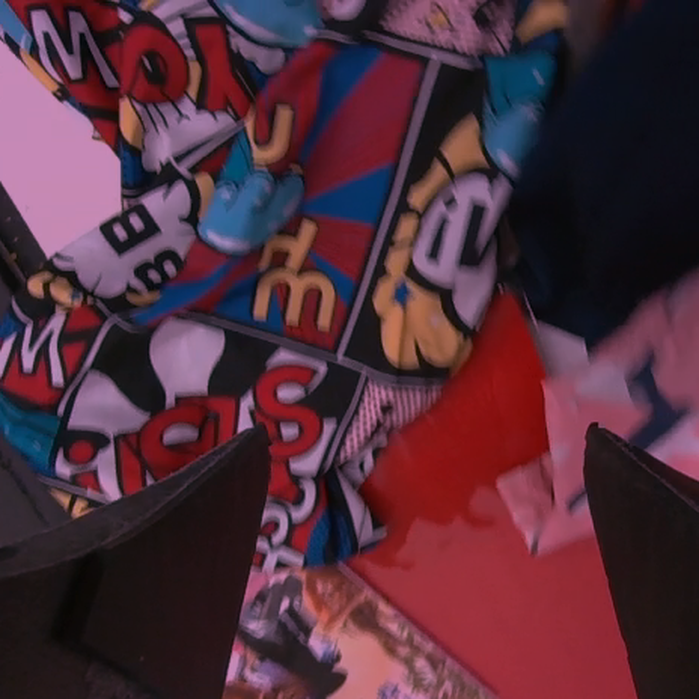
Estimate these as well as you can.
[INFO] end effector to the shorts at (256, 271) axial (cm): 15.1
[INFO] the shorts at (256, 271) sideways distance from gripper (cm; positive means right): -8.8
